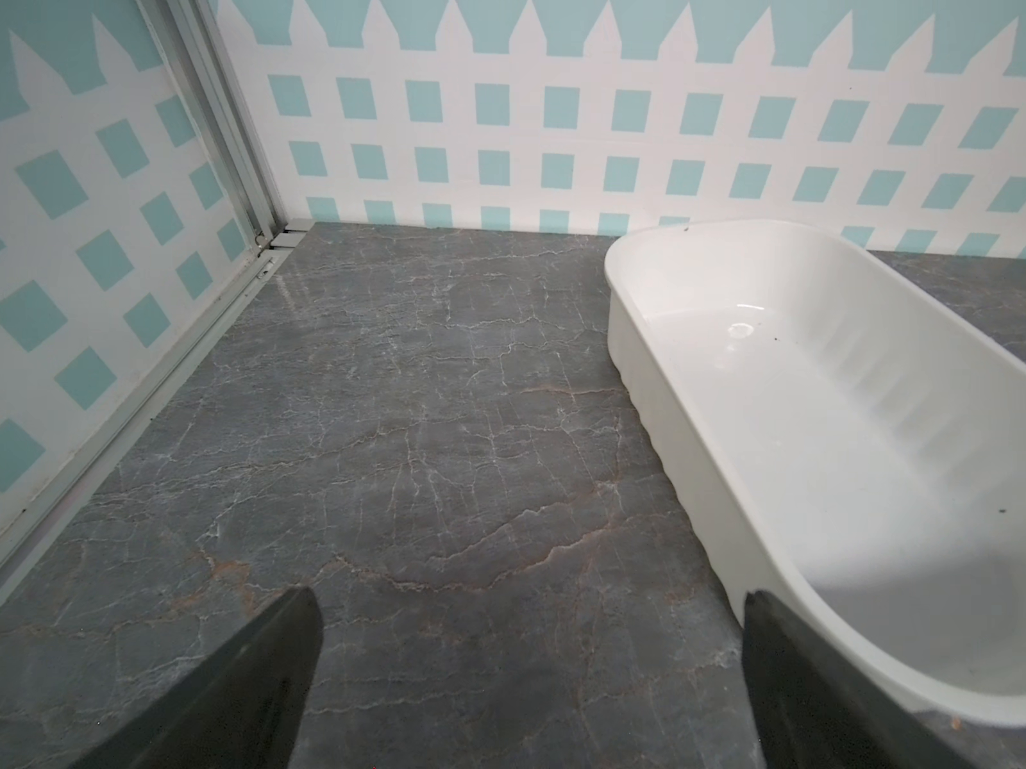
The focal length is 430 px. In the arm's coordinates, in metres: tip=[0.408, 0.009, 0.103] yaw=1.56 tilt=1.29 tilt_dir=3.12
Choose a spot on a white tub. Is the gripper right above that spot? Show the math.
White tub: at (898, 482)
Going straight down, the gripper lands at: (518, 719)
Offset right in the picture ≈ 0.200 m
Offset up in the picture ≈ 0.091 m
Picture right, in the arm's axes = (cos(yaw), sin(yaw)) = (cos(1.56), sin(1.56)) = (0.011, 1.000)
Picture up, in the arm's axes = (-sin(yaw), cos(yaw)) = (-1.000, 0.011)
Move = offset right × picture right + offset up × picture up = 0.200 × (0.011, 1.000) + 0.091 × (-1.000, 0.011) = (-0.089, 0.201) m
New position = tip + move = (0.408, 0.009) + (-0.089, 0.201) = (0.319, 0.210) m
Distance to move = √((-0.089)² + 0.201²) = 0.220 m
Lined up (within 0.02 m)? 0.220 ≥ 0.02, so no
